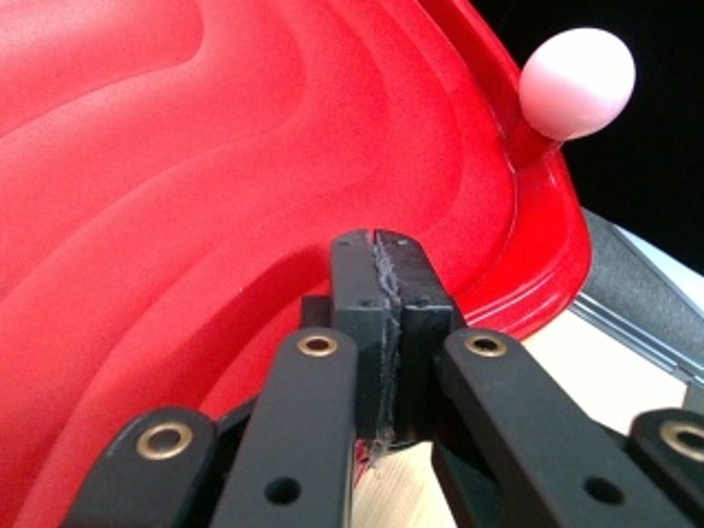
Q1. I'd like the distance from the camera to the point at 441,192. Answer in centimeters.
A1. Around 14.8 cm.

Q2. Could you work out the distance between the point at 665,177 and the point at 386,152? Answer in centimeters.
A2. Roughly 87.7 cm in a straight line.

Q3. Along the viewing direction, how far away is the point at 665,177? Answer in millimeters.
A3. Close to 839 mm.

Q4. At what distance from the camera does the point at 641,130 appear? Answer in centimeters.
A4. I'd say 84.9 cm.

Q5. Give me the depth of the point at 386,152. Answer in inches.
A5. Somewhere near 5.6 in.

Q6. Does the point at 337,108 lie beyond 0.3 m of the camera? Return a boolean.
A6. false

